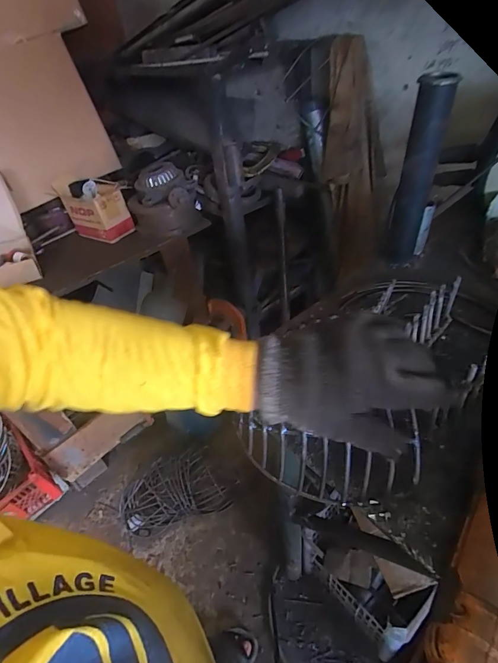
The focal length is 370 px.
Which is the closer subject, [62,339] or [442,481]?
[62,339]

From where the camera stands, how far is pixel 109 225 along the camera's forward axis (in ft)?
3.933

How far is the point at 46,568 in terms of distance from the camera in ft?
0.755

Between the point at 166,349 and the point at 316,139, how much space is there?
106.8 cm

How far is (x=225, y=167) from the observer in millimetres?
1086

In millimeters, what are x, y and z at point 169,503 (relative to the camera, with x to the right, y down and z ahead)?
(-266, 575, 1221)

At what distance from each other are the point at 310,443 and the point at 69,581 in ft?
0.889

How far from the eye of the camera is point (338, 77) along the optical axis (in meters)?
0.986

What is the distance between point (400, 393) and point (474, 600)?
155mm

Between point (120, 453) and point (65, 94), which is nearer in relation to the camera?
point (65, 94)

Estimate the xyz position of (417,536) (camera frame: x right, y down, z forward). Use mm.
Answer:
(161, 195, 348)

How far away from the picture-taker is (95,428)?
131.1 cm

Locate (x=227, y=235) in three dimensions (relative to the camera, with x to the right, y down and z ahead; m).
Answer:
(-0.078, -0.356, 1.350)

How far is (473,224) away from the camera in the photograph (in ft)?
2.413

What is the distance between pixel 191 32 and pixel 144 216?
54.7cm

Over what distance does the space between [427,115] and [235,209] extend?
2.599 ft

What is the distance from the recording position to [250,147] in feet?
4.633

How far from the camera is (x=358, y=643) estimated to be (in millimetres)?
948

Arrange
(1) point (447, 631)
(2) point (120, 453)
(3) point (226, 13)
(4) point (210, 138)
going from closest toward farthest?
(1) point (447, 631), (3) point (226, 13), (4) point (210, 138), (2) point (120, 453)

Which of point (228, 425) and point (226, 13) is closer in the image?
point (226, 13)

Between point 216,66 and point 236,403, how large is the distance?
39.53 inches

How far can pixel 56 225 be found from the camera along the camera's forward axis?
137.8 centimetres

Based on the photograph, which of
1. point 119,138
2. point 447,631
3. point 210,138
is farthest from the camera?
point 119,138
